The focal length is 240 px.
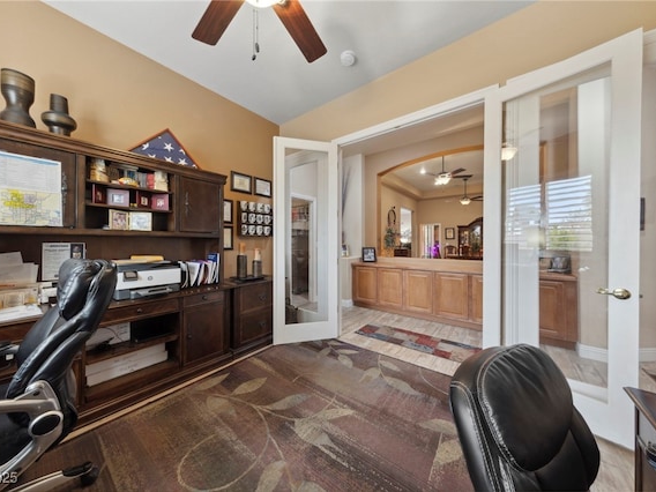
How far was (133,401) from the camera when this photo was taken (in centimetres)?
174

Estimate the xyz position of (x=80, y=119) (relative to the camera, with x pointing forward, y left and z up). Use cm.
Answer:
(195, 206, 105)

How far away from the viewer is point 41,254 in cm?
171

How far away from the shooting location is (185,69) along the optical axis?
2492 mm

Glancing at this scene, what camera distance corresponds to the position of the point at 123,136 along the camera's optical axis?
216 centimetres

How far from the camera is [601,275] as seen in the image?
168 cm

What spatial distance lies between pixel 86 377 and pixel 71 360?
88 cm

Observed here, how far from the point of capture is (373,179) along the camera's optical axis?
16.2 feet

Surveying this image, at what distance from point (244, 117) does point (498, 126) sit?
9.34ft

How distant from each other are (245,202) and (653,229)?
11.4ft

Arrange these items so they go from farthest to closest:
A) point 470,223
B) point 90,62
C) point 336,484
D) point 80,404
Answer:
point 470,223 > point 90,62 > point 80,404 > point 336,484

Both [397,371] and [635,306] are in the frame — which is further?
[397,371]

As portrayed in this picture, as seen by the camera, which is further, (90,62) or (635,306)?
(90,62)

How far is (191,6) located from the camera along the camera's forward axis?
1.86 metres

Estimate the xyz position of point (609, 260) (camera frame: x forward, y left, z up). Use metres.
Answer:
(1.51, -1.70, -0.09)

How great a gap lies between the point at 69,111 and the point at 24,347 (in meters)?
1.88

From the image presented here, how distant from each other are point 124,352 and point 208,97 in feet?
8.93

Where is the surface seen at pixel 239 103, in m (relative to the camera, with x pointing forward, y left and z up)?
(3.07, 1.15, 1.83)

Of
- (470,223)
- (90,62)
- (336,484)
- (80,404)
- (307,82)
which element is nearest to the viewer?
(336,484)

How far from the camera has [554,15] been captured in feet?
5.96

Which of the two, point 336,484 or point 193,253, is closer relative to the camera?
point 336,484

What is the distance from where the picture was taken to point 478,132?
377 centimetres

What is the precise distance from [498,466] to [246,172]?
3.40 metres
